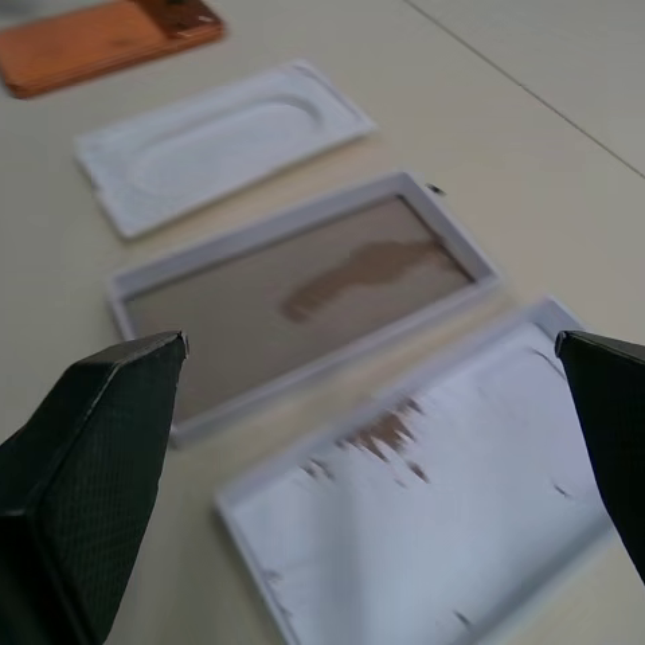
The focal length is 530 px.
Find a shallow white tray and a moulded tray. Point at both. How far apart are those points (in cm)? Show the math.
Shallow white tray: at (178, 157), depth ≈ 36.3 cm
Moulded tray: at (282, 298), depth ≈ 29.4 cm
Difference across the image ≈ 12.8 cm
Depth difference = 36.3 - 29.4 = 6.9 cm
Straight-line distance = √(difference across the image² + depth difference²) = √(12.8² + 6.9²) = 14.5 cm
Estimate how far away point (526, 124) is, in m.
0.39
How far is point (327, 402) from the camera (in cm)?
26.6
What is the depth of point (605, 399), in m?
0.09
